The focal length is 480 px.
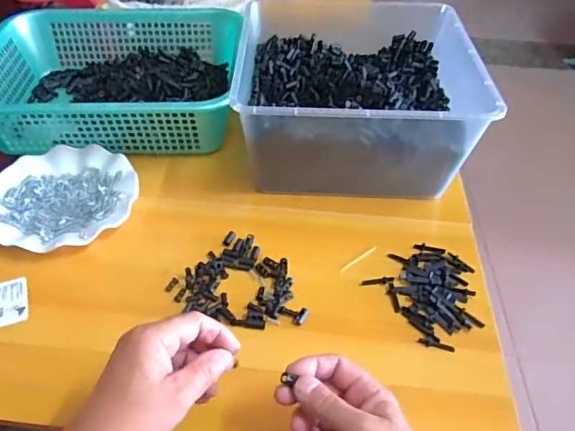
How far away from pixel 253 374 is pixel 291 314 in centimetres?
7.4

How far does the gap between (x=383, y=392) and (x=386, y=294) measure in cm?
16.3

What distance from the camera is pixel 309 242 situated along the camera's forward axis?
56.2 cm

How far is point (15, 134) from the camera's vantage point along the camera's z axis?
2.066 ft

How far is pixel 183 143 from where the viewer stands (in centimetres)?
64.9

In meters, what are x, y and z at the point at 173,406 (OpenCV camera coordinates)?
(-0.079, 0.131, 0.319)

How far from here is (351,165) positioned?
1.897 feet

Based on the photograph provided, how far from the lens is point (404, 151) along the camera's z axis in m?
0.563

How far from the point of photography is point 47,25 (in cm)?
78.3

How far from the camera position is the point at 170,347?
0.348m

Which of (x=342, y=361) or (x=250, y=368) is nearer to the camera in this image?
(x=342, y=361)

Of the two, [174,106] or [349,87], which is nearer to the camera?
[174,106]

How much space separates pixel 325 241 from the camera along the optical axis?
0.567 metres

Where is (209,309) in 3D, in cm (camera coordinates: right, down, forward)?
(-8.2, 9.9, 49.5)

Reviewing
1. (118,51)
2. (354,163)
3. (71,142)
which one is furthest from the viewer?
(118,51)

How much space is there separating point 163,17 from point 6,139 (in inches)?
13.01

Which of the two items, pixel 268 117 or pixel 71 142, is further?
pixel 71 142

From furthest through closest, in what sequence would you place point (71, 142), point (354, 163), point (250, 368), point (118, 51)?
point (118, 51) > point (71, 142) > point (354, 163) > point (250, 368)

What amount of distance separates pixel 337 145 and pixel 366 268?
14.5 cm

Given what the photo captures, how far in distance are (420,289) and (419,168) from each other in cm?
14.9

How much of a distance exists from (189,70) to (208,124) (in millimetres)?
201

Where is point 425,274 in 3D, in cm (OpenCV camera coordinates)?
(15.1, 6.5, 53.2)

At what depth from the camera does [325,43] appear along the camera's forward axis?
29.29 inches
